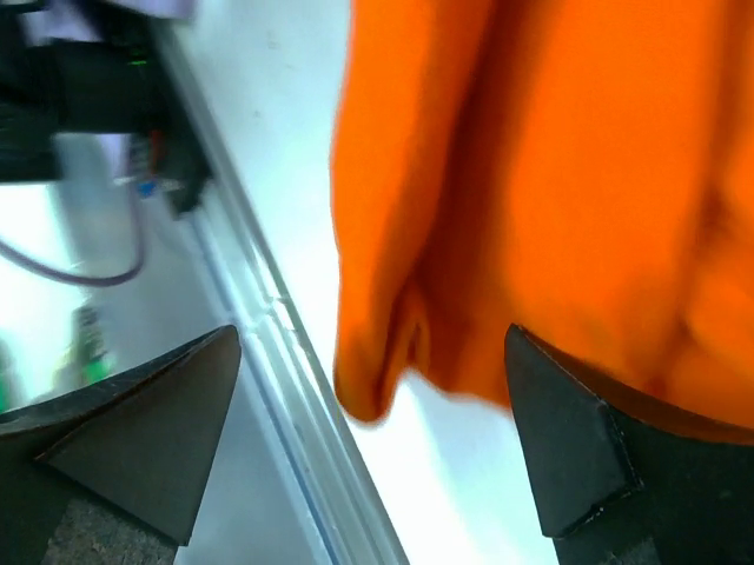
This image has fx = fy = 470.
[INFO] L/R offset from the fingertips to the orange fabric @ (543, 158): right: 5 centimetres
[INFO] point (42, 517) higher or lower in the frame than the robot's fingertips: lower
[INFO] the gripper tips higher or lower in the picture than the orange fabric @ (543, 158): lower
